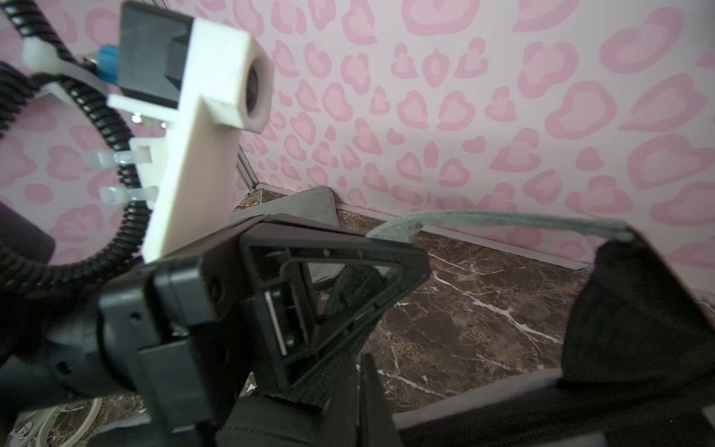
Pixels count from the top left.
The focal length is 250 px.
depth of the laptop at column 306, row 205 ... 643 mm
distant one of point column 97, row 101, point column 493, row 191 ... point column 493, row 191
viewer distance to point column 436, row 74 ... 388 mm
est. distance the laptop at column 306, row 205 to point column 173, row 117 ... 556 mm
